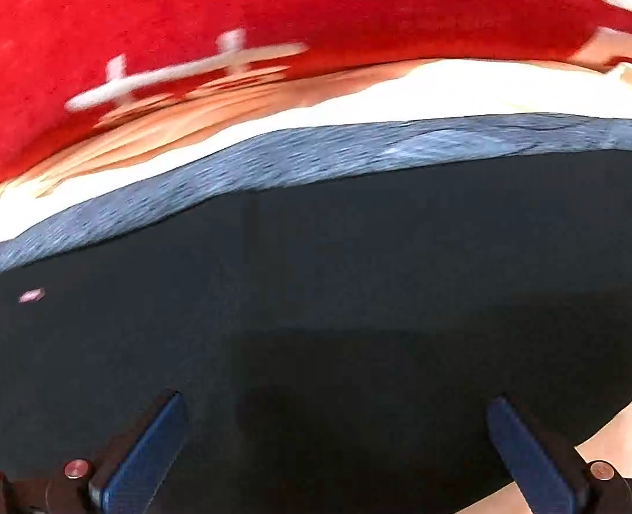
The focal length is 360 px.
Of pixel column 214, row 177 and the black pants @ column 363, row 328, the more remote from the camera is pixel column 214, row 177.
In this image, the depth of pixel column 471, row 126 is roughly 0.173 m.
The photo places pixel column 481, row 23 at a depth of 0.164 m.
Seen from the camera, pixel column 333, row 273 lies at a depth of 0.157 m.
